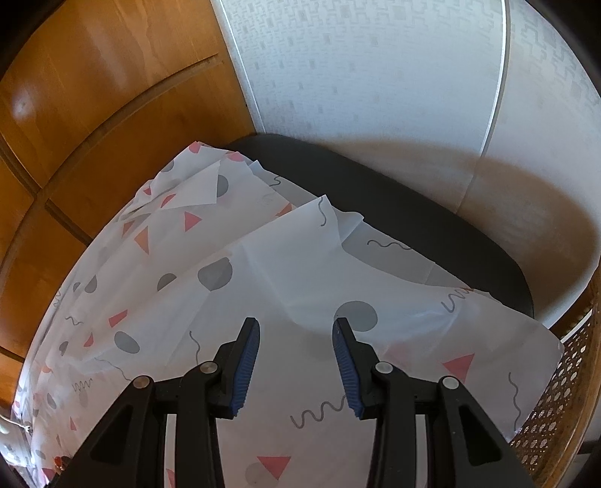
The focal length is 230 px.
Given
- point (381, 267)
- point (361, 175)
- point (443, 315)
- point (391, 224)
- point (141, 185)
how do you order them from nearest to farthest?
point (443, 315) < point (381, 267) < point (391, 224) < point (361, 175) < point (141, 185)

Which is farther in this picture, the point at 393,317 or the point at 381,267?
the point at 381,267

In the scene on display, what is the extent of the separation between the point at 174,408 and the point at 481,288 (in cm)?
24.9

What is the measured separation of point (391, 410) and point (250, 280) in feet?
0.453

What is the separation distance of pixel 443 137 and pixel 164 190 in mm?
356

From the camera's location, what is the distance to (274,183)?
0.285 metres

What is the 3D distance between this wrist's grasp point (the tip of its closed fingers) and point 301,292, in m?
0.042

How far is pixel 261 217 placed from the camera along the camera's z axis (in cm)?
26.1

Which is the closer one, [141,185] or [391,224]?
[391,224]

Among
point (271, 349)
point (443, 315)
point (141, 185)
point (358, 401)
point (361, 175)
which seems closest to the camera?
point (358, 401)

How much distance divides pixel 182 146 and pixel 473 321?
463 millimetres

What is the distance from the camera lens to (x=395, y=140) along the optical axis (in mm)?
237

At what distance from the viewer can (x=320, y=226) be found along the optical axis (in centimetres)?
19.4

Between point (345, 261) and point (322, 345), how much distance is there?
8.1cm

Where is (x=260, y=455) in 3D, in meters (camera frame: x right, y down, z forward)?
(-0.028, 0.159, 0.139)

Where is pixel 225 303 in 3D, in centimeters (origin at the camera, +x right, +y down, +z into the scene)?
(-5.7, 3.4, 18.0)

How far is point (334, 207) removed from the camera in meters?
0.253

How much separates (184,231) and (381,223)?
0.750 feet

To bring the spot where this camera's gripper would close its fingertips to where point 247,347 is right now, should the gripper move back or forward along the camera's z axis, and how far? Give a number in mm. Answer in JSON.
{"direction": "back", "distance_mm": 36}

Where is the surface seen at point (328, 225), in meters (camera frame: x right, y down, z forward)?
(0.029, -0.032, 0.201)

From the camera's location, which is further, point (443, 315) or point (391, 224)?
point (391, 224)

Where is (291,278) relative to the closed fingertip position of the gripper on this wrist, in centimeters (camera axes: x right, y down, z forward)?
(-0.4, -2.4, 4.2)

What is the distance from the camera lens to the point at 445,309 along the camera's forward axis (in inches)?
5.69

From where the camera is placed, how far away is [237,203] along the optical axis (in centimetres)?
27.2

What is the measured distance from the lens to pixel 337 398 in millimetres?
155

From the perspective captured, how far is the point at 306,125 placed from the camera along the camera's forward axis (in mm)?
328

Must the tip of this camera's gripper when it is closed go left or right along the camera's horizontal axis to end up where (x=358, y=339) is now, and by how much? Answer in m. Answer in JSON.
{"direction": "right", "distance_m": 0.048}
